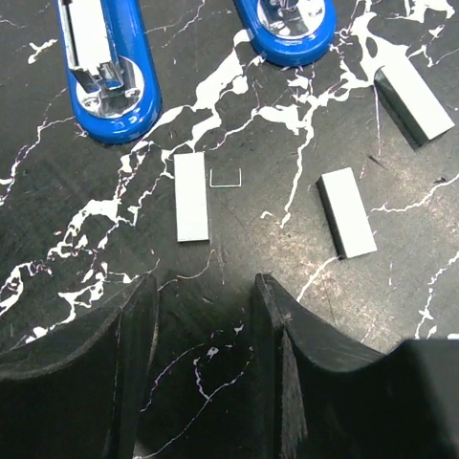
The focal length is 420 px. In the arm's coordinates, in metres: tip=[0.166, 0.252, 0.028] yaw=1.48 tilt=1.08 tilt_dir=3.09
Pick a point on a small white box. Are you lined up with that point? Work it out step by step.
Small white box: at (188, 162)
Going straight down, the gripper lands at: (207, 286)
Error right in the image ≈ -0.007 m
Error up in the image ≈ 0.050 m
Image right, in the arm's axes = (cos(yaw), sin(yaw)) = (cos(1.48), sin(1.48)) = (0.091, 0.996)
Image up, in the arm's axes = (-sin(yaw), cos(yaw)) = (-0.996, 0.091)
Move = error right * image right + error up * image up = -0.007 * (0.091, 0.996) + 0.050 * (-0.996, 0.091) = (-0.050, -0.002) m
Goal = tip + move = (0.166, 0.252) + (-0.050, -0.002) = (0.116, 0.250) m
Length of the move = sqrt((-0.050)^2 + (-0.002)^2) = 0.050 m
Lined up (within 0.02 m)? 0.050 >= 0.02, so no
